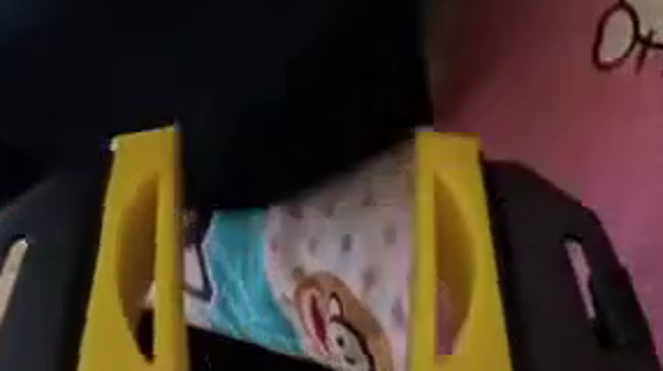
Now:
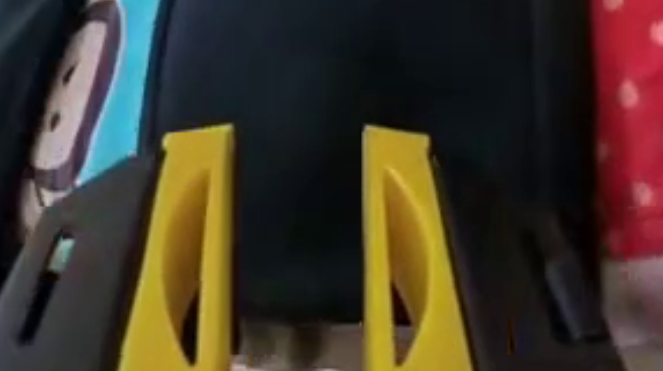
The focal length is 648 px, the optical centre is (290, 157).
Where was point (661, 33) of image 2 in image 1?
out of view
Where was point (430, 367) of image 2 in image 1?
moved
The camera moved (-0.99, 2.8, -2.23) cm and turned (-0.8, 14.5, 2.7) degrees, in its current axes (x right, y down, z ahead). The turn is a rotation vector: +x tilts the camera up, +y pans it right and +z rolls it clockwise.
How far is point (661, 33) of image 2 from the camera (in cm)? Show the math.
Match in image 1: out of view, so can't triangulate
Depth ≈ 15.4 cm
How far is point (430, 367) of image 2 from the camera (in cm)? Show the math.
Match in image 1: it moved, so can't triangulate
Depth ≈ 7.5 cm
